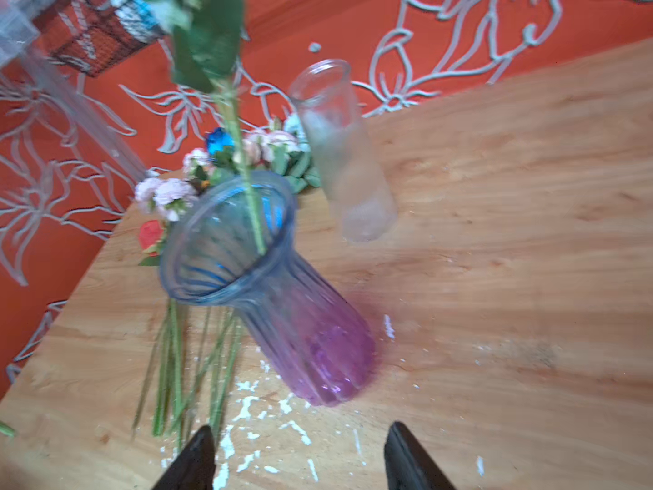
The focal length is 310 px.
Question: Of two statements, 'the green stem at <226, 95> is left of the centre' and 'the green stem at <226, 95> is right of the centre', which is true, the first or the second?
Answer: the first

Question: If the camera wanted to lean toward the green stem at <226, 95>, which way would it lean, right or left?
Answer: left

